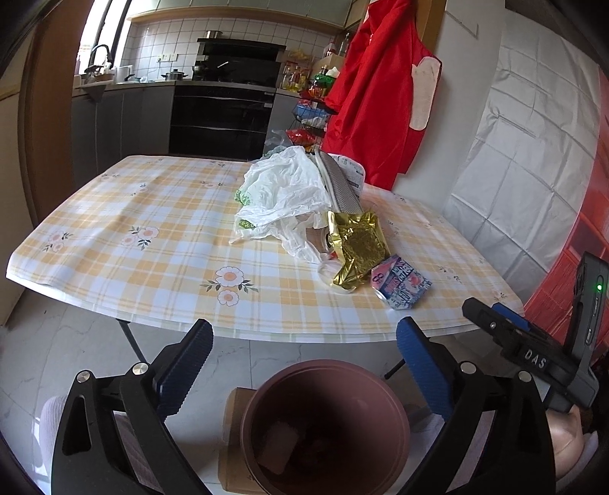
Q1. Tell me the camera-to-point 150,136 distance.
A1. Around 162.1 centimetres.

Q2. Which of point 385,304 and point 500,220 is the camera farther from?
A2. Point 500,220 is further away.

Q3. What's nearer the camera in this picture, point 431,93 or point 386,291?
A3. The nearer one is point 386,291.

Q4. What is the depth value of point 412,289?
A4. Its depth is about 34.9 centimetres.

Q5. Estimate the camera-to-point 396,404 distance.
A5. 31.0 centimetres or so.

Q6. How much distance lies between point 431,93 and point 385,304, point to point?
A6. Straight line: 69.8 centimetres.

